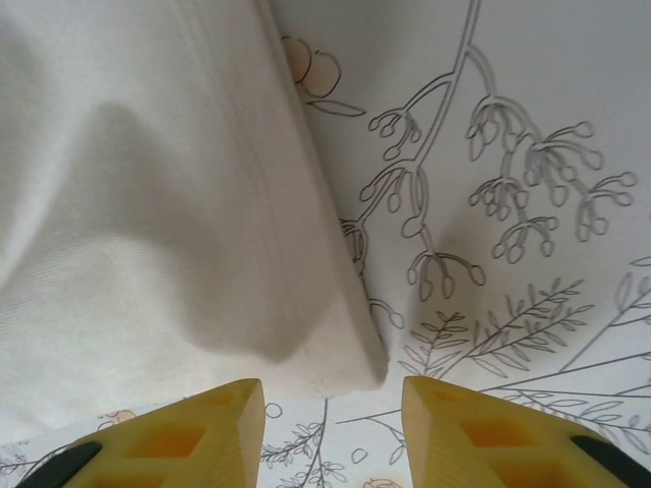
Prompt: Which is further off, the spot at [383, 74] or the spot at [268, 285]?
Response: the spot at [268, 285]

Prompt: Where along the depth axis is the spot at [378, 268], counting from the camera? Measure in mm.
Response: approximately 101 millimeters

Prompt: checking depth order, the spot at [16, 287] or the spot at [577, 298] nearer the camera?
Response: the spot at [577, 298]

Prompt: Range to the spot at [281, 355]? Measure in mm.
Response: approximately 112 millimeters

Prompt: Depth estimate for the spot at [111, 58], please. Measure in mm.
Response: approximately 96 millimeters

